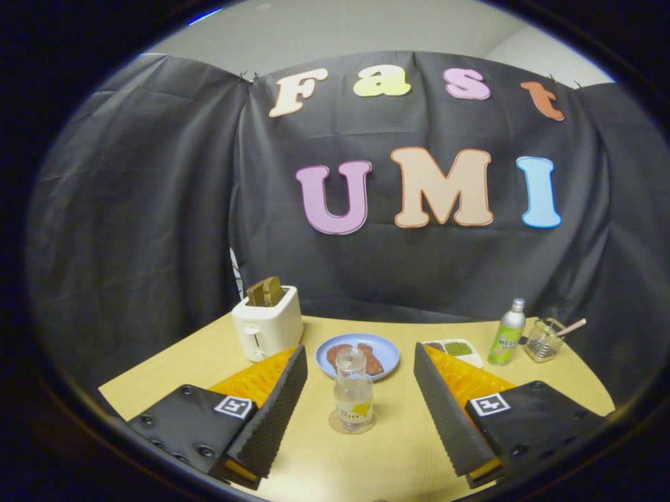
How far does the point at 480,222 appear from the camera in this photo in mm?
612

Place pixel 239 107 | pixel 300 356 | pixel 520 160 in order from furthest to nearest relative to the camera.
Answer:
pixel 239 107
pixel 520 160
pixel 300 356

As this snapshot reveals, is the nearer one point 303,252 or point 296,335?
point 296,335

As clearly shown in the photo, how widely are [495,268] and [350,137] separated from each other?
0.726 m

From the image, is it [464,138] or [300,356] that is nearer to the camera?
[300,356]

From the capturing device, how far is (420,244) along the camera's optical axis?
27.94 inches

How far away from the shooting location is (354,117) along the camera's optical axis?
70.1 cm

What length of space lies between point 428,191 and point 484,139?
30.0 centimetres

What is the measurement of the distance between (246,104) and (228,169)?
44.1 centimetres

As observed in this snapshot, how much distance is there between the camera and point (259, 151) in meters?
0.885

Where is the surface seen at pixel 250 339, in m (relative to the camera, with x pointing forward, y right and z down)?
(0.458, -0.199, 0.224)

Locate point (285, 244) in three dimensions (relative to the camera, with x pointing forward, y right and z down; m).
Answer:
(0.914, -0.204, -0.032)

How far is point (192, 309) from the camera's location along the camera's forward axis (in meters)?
0.722

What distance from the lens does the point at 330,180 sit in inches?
30.99

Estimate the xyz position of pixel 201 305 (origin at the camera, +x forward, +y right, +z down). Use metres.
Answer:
(0.766, -0.536, 0.236)

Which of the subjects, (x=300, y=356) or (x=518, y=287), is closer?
(x=300, y=356)

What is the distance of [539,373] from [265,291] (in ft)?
2.266

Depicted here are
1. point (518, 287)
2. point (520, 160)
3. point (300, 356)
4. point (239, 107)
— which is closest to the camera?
point (300, 356)

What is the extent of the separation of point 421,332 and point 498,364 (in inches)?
9.98

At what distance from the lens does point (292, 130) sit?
809mm

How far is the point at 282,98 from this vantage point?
2.623 ft

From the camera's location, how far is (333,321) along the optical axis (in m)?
0.694

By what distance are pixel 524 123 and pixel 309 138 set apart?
2.669 ft
